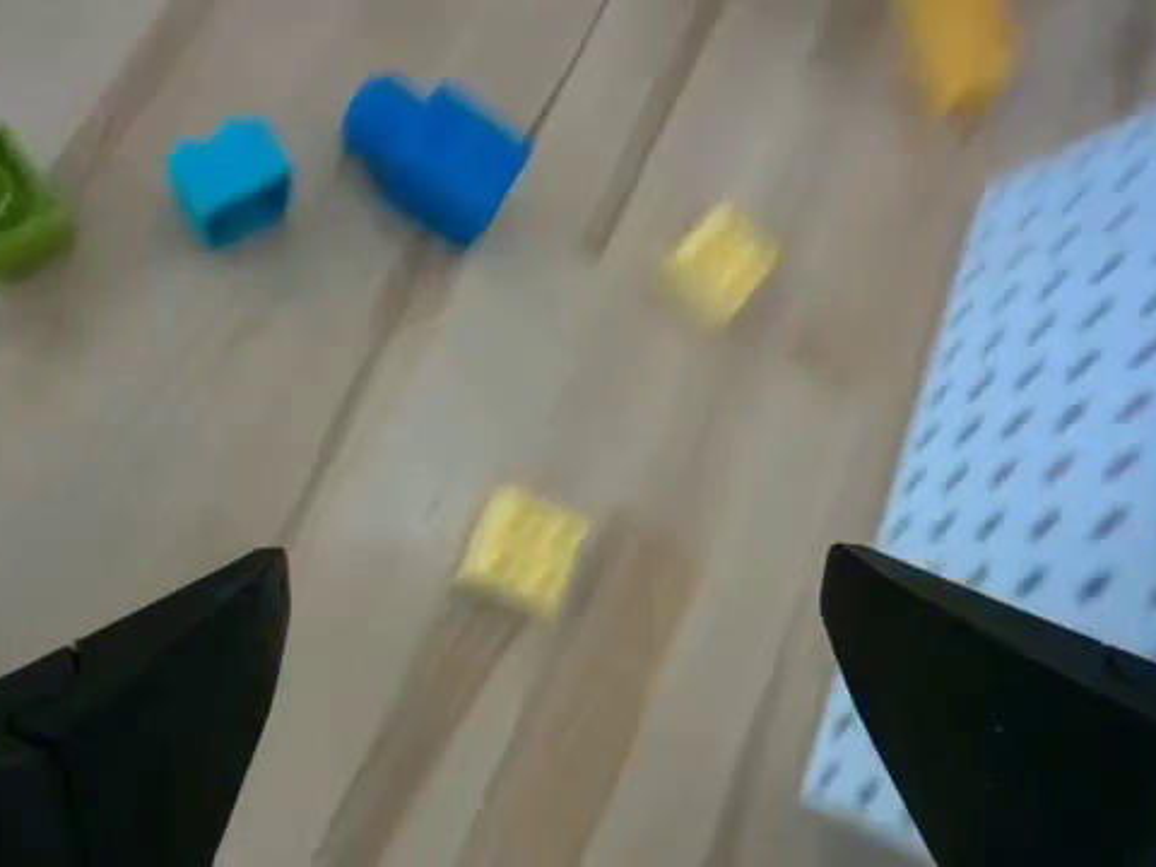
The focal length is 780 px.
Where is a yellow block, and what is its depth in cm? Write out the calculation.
Location: (528, 533)
Opposite edges: (474, 528), (571, 570)
Apparent span = sqrt((571 - 474)**2 + (570 - 528)**2) = 106 px
Physical span ~ 3.5 cm
Distance from the camera = focal length * physical span / apparent span = 780 * 3.5 / 106 = 25.8 cm
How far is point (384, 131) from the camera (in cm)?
25.1
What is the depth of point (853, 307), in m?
0.33
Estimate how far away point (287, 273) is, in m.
0.26
